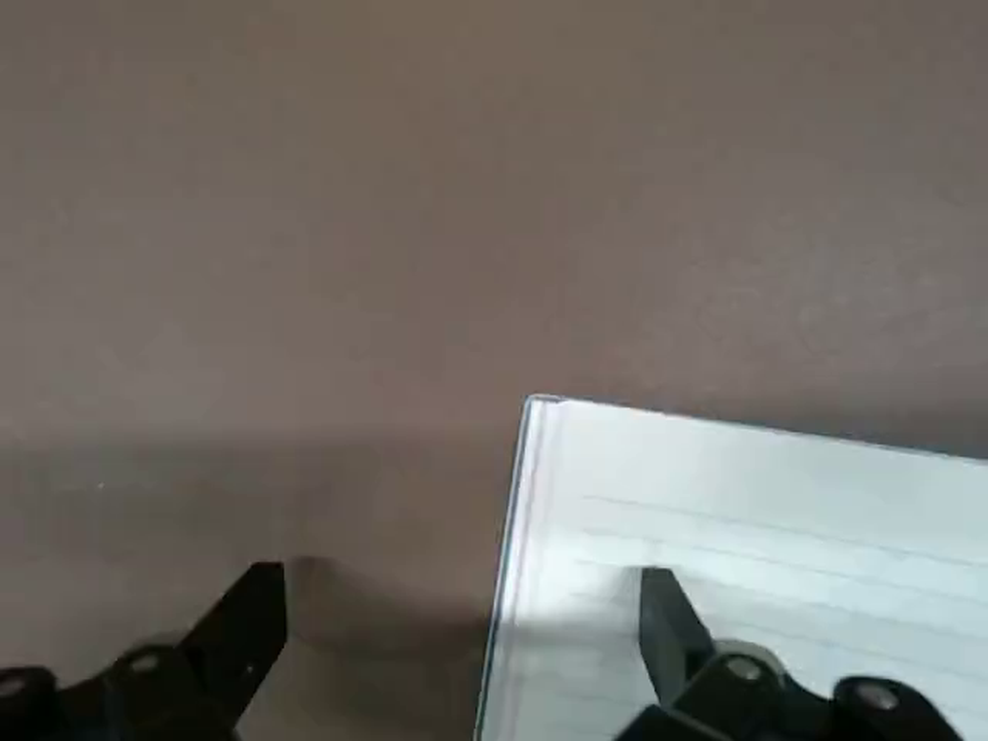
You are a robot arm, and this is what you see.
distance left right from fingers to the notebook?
right: 88mm
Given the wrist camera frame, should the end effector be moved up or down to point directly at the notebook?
up
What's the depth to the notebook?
139mm
